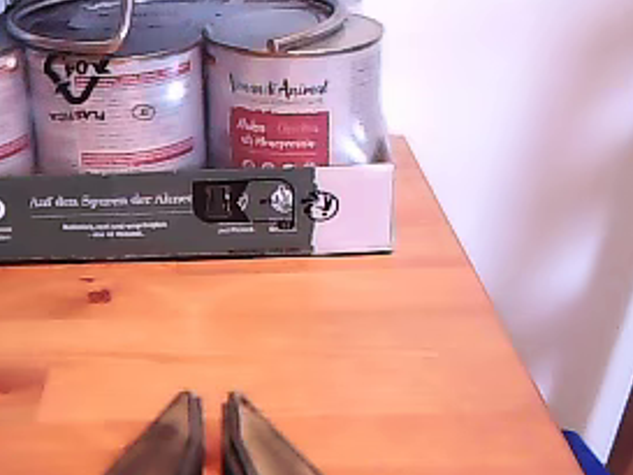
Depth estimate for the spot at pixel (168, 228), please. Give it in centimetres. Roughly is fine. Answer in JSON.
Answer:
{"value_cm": 59}
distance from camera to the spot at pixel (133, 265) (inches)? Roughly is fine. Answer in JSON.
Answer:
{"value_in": 23}
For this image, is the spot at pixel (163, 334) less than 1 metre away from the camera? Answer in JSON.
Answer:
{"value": true}
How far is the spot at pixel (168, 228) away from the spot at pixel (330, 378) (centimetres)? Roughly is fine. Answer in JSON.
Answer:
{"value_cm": 16}
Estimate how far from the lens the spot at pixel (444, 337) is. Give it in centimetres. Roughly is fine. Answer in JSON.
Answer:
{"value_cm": 53}
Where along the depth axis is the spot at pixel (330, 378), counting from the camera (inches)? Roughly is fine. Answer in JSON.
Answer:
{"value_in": 19}
